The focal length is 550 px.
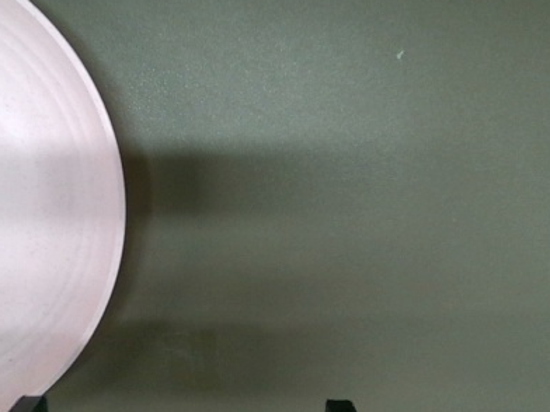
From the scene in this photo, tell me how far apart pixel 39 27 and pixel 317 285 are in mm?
152

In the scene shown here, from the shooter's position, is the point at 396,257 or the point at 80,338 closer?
the point at 80,338

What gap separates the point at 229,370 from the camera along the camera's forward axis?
240 mm

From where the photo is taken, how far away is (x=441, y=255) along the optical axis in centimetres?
24.6

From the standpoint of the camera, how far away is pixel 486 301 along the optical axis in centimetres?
25.2

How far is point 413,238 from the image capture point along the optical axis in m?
0.243

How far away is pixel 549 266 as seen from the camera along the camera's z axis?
9.97 inches

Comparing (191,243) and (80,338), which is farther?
(191,243)

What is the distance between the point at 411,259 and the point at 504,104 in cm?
7.7

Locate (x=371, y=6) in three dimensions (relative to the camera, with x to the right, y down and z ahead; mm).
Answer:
(39, -82, 229)

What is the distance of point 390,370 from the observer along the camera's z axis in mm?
250

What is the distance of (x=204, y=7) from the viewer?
0.722ft

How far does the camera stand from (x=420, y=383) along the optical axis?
0.252m

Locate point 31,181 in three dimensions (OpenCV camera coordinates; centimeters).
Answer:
(-9.9, -1.0, 21.3)

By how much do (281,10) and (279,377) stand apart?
0.519 ft

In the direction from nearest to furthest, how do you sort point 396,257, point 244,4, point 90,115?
1. point 90,115
2. point 244,4
3. point 396,257

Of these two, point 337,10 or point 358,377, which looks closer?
point 337,10

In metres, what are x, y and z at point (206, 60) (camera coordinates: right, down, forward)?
(-0.028, -0.060, 0.223)

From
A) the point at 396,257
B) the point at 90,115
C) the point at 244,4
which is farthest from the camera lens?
the point at 396,257

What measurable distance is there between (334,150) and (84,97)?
104 millimetres

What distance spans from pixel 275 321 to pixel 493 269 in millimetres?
99

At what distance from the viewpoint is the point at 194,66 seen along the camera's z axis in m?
0.222

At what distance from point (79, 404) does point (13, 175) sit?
10.4 centimetres
